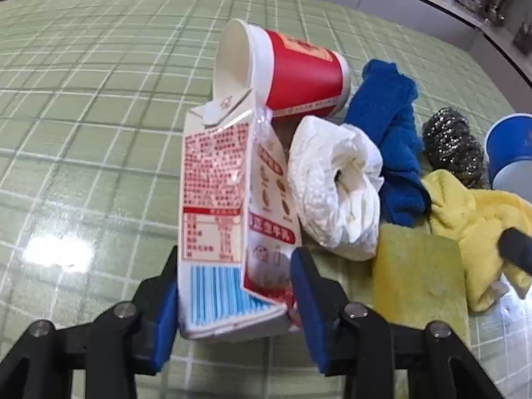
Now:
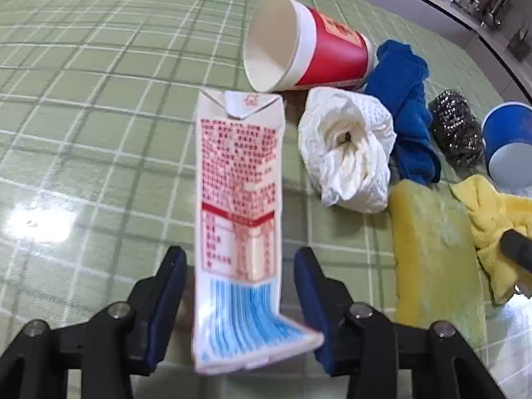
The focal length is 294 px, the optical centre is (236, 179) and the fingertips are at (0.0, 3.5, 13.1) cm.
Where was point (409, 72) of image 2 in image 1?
[393, 96]
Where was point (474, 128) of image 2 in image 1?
[473, 150]
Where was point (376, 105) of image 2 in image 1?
[359, 137]
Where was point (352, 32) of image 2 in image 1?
[322, 51]
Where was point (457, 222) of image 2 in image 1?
[446, 265]
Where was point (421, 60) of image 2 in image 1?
[407, 80]
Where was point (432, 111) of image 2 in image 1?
[425, 134]
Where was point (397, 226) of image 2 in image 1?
[376, 275]
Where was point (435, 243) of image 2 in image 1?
[417, 296]
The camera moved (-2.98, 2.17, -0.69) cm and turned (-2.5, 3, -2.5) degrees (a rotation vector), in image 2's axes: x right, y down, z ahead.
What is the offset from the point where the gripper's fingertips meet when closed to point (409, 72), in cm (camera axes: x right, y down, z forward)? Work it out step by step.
Same point in image 1: (393, 96)
Lens distortion: too large to triangulate
Depth by eye ≈ 18.8 cm
Right of the camera ≈ 13.5 cm
Down from the camera ≈ -8.3 cm
Offset = (right, down, depth) - fingertips = (13.5, -8.3, 18.8) - (0.0, 3.5, 13.1) = (13.5, -11.8, 5.7) cm
If I closed now, would that point be between the fingertips? no
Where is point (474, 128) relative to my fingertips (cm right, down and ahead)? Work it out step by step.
Same point in image 1: (473, 150)
Lens distortion: too large to triangulate
Depth by eye ≈ 19.8 cm
Right of the camera ≈ 21.6 cm
Down from the camera ≈ -4.6 cm
Offset = (right, down, depth) - fingertips = (21.6, -4.6, 19.8) - (0.0, 3.5, 13.1) = (21.6, -8.1, 6.7) cm
If I closed now, would that point be between the fingertips? no
